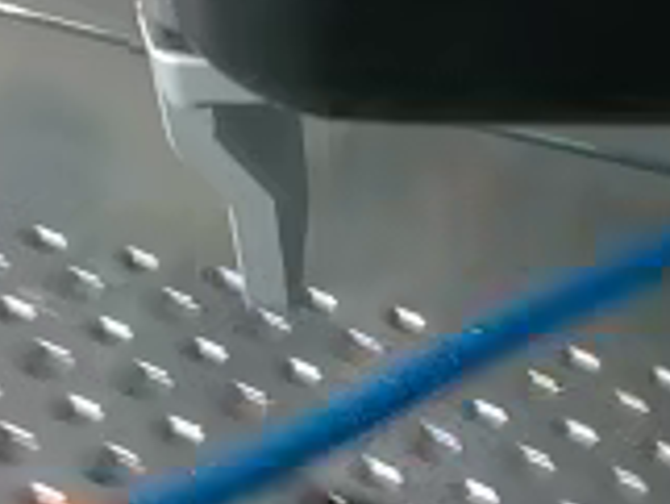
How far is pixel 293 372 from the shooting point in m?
0.27

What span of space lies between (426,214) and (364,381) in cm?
5.1

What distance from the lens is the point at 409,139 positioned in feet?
1.03

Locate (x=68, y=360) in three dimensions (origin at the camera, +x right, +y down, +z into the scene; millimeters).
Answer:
(-53, 21, 258)

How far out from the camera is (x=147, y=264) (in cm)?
27.8

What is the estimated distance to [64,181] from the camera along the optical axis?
0.945 feet

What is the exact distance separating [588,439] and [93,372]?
103mm

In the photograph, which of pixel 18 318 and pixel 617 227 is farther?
pixel 617 227

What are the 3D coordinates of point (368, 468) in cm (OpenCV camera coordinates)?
(0.7, 4.3, 25.2)

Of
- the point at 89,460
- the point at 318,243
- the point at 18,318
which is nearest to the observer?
the point at 89,460

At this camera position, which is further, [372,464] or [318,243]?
[318,243]

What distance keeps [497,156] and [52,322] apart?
118 millimetres

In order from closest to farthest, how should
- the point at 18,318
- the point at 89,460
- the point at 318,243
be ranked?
the point at 89,460
the point at 18,318
the point at 318,243

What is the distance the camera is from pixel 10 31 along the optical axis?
0.32 metres

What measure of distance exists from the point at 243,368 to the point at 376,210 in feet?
0.19

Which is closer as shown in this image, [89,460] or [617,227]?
[89,460]

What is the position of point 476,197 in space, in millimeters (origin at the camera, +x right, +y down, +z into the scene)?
(34, -13, 306)

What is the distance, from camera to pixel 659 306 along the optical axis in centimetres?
29.2

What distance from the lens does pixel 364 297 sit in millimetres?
280

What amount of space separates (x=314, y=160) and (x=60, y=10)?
0.08 m

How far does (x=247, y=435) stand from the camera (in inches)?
9.92

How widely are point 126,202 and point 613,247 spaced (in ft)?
0.38

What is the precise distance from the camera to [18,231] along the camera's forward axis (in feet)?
0.91
